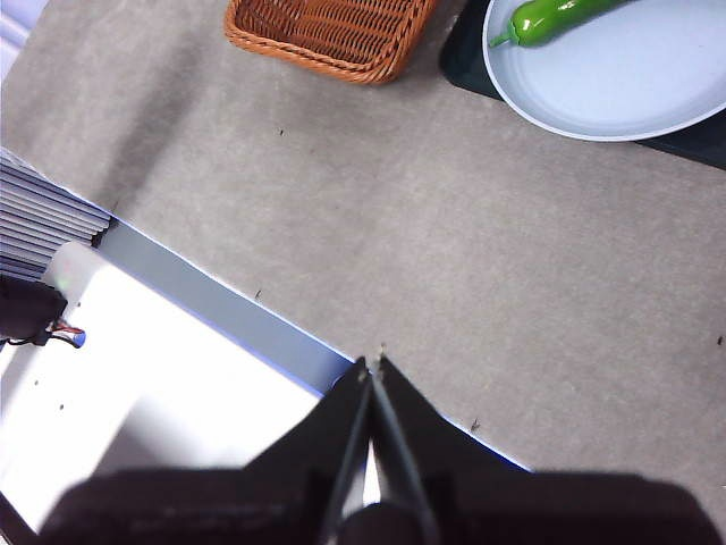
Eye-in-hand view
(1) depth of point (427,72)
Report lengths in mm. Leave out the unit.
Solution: 445
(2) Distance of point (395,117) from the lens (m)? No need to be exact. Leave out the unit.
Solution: 0.45
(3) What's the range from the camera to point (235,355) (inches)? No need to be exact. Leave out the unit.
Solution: 18
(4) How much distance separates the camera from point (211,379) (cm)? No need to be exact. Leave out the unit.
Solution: 47
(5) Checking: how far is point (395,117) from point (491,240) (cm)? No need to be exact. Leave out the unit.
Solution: 14
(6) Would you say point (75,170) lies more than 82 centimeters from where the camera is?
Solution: Nope
